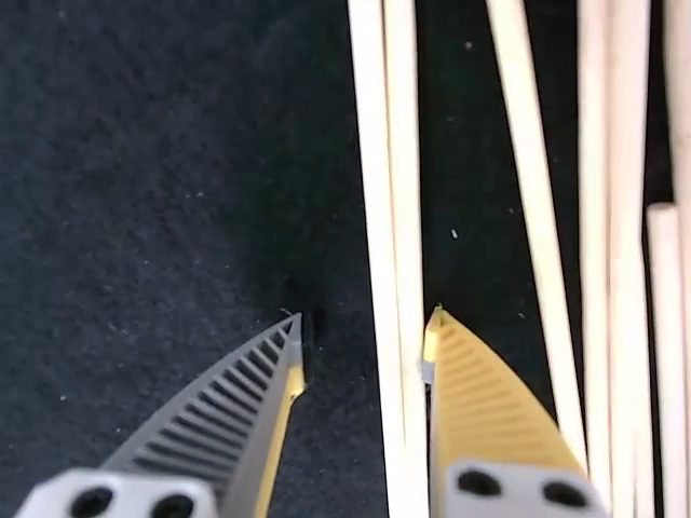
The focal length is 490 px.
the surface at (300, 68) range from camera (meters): 0.093
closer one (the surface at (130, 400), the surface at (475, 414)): surface at (475, 414)
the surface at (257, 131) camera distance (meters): 0.098
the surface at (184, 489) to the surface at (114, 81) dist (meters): 0.074
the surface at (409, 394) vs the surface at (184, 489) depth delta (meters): 0.052
